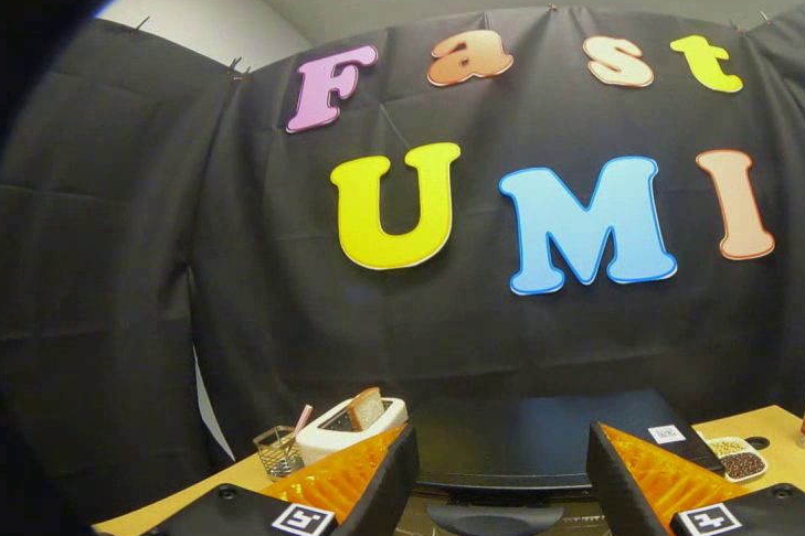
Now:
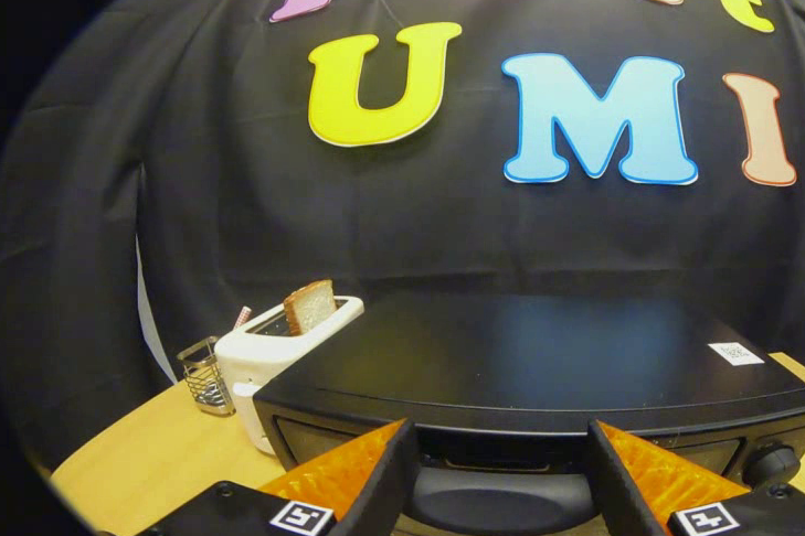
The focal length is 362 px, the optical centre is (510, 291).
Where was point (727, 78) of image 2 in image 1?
[699, 159]
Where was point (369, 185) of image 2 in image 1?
[400, 302]
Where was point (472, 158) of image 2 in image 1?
[483, 274]
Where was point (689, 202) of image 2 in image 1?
[673, 290]
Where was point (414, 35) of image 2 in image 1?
[420, 158]
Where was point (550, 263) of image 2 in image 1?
[557, 358]
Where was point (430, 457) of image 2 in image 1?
[457, 501]
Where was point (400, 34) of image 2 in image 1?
[407, 157]
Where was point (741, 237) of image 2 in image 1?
[725, 312]
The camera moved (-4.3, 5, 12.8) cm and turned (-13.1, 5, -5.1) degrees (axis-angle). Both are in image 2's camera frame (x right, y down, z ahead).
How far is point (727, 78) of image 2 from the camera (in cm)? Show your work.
In image 1: (699, 159)
Lens distortion: too large to triangulate
Depth ≈ 53.3 cm
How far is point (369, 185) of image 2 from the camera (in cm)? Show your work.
In image 1: (400, 302)
Lens distortion: too large to triangulate
Depth ≈ 57.4 cm
